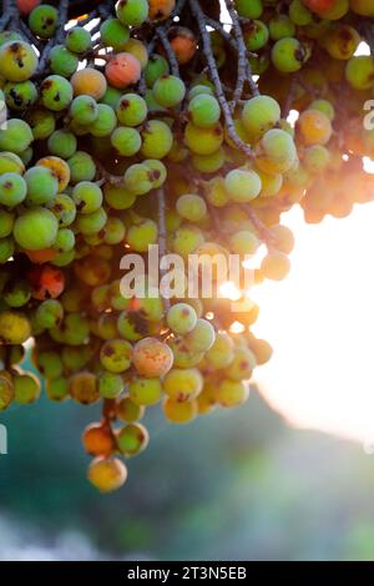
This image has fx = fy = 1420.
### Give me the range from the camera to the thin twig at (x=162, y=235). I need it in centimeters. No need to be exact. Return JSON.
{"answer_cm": 82}

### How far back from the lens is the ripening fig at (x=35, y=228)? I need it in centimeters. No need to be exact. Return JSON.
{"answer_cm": 77}

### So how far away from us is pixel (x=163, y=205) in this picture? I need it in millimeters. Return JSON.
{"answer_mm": 834}

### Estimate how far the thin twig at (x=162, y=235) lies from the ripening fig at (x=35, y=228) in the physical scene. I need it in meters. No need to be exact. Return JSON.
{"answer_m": 0.09}

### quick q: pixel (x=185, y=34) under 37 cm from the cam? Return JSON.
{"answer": false}

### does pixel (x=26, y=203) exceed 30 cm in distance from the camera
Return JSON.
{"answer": true}

